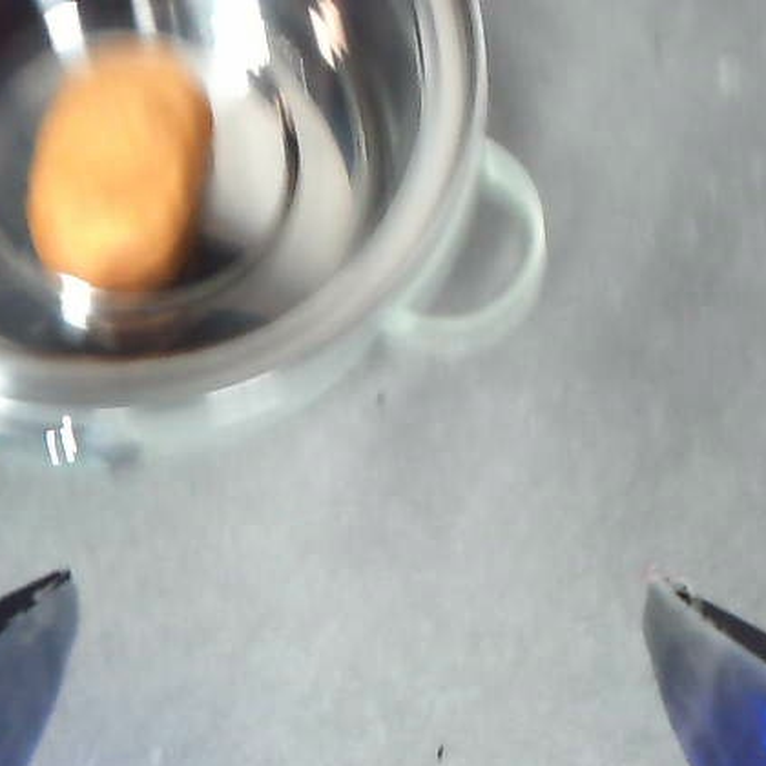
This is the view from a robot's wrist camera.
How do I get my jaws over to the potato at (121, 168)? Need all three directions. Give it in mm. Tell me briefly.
Roughly 91 millimetres left, 55 millimetres up and 193 millimetres forward.
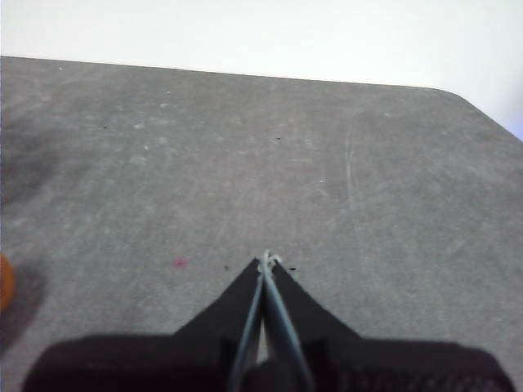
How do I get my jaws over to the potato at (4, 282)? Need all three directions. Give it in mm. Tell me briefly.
Roughly 164 millimetres left, 62 millimetres down and 80 millimetres forward.
